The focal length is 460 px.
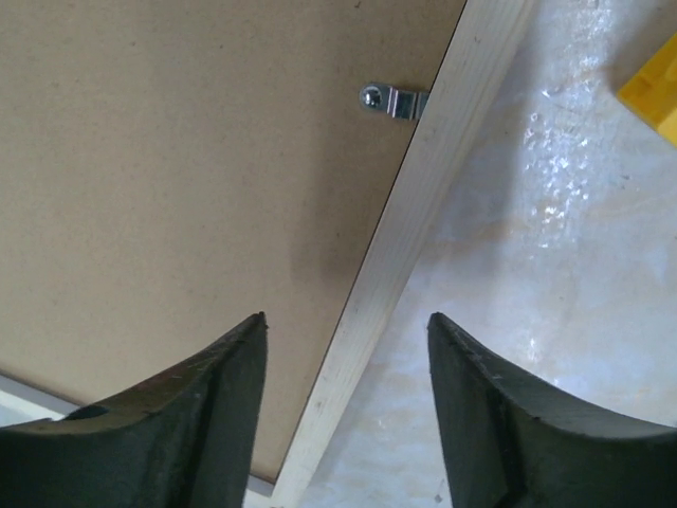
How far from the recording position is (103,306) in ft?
0.661

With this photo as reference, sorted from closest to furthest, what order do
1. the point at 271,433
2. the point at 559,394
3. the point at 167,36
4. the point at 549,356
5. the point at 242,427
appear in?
the point at 559,394
the point at 242,427
the point at 167,36
the point at 549,356
the point at 271,433

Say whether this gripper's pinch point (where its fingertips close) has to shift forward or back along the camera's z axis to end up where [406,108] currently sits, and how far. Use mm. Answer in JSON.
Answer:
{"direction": "back", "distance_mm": 18}

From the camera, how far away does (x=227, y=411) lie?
0.099 meters

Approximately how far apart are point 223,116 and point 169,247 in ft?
0.188

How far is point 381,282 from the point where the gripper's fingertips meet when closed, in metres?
0.019

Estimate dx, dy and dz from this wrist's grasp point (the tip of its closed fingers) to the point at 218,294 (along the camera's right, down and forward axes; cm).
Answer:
(-5.1, -0.5, 3.6)

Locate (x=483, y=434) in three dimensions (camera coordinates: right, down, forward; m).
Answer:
(0.027, 0.034, 0.084)

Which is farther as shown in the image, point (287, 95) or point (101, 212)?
point (101, 212)

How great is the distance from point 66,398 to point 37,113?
6.14 inches

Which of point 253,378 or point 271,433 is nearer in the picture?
point 253,378

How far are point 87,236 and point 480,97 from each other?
0.154 meters

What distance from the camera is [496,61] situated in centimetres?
11.5

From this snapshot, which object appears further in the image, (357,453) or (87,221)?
(357,453)

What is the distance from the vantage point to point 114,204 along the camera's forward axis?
17.2 cm

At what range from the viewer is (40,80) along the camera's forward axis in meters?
0.155

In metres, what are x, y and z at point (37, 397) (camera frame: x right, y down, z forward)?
(-0.158, 0.075, 0.245)

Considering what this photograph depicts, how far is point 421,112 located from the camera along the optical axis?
0.423 ft

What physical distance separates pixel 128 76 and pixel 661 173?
0.539 ft

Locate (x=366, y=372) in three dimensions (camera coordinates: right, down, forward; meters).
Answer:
(0.013, 0.052, 0.202)

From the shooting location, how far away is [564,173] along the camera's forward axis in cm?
13.5

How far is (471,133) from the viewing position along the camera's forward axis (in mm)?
125

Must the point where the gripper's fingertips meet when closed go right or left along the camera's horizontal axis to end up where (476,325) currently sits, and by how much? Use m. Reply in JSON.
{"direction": "right", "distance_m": 0.050}

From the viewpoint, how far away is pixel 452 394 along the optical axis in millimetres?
110

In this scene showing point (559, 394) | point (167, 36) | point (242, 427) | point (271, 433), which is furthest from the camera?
point (271, 433)

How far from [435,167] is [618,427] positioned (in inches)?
3.47

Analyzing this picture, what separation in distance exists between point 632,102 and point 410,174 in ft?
0.196
